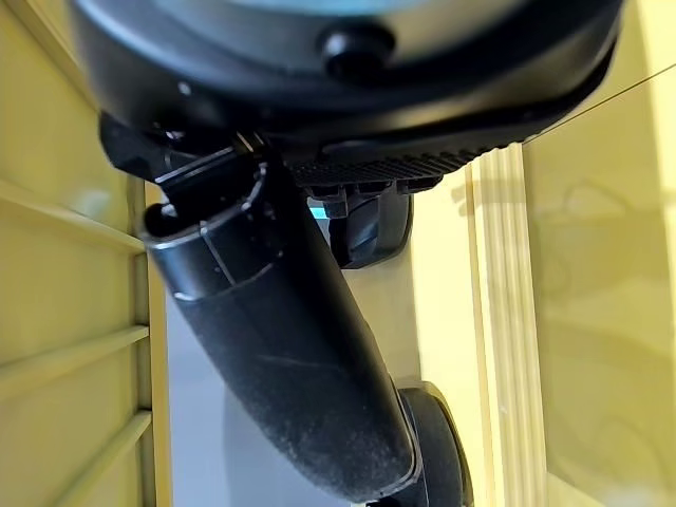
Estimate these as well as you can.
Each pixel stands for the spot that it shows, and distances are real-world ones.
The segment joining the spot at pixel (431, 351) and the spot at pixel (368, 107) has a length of 30.7 centimeters.
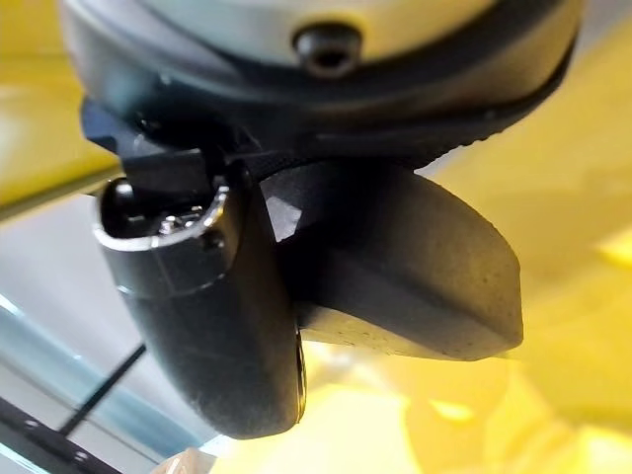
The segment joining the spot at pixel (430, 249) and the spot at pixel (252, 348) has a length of 5.2 centimeters.
